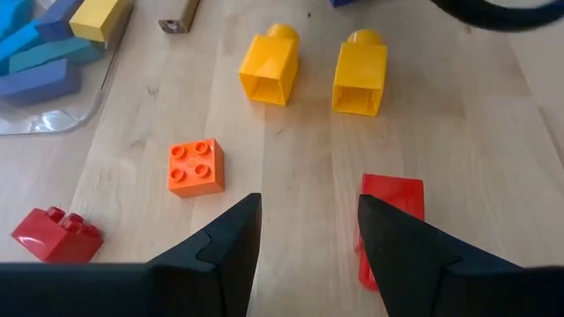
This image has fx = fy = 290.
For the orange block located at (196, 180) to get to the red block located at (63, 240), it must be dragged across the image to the left.
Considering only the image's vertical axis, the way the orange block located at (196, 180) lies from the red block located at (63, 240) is up.
